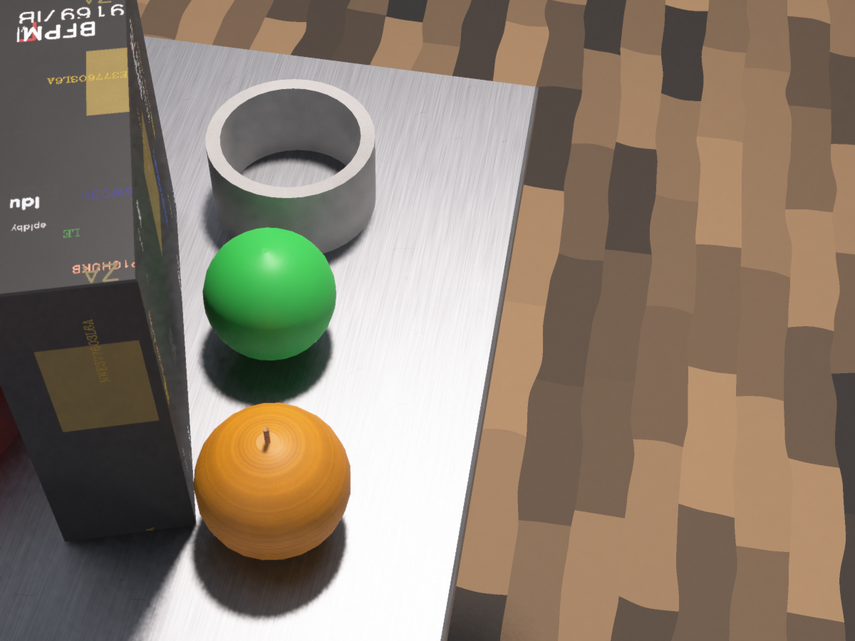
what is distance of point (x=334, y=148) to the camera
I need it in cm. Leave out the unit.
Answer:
75.7
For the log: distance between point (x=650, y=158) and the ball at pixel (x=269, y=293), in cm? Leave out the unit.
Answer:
108.3
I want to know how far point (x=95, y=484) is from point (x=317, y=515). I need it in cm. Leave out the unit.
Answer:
9.9
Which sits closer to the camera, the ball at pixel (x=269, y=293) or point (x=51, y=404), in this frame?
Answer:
point (x=51, y=404)
